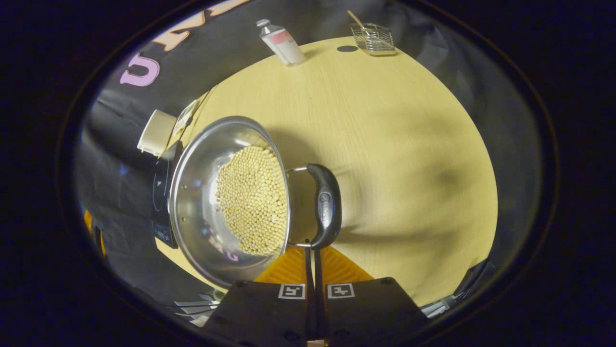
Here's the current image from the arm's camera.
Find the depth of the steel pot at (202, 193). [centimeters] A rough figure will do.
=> 26 cm.
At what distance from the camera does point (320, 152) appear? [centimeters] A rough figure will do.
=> 22 cm.
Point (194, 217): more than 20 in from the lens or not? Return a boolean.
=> False
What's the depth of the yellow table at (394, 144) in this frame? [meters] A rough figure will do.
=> 0.18 m.
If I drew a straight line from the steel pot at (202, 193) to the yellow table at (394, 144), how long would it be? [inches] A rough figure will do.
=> 14 in.
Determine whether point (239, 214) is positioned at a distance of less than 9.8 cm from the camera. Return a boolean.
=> False
